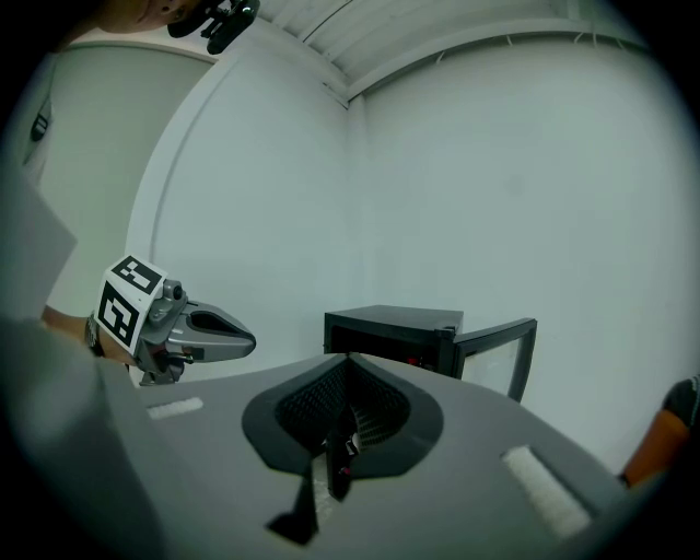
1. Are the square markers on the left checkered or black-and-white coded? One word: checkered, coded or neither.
Coded
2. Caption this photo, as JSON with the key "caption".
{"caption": "Fisheye view of a grey gripper facing a black box with an open door in a white room"}
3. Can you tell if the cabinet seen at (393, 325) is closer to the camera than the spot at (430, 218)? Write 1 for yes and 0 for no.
1
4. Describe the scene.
A wide fisheye view shows a plain room with white walls and a pale ceiling. A black box-shaped appliance with its glass-paned door open stands ahead, and a grey hand-held gripper with black-and-white markers is on the left. The camera's own grey gripper fills the foreground.
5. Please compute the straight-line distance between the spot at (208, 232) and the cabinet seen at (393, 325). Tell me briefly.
Straight line: 689 millimetres.
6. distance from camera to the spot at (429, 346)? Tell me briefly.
324 millimetres, roughly.
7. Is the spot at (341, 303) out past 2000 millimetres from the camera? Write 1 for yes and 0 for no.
0
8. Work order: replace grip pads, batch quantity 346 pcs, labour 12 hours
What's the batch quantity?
The batch quantity is 346 pcs.
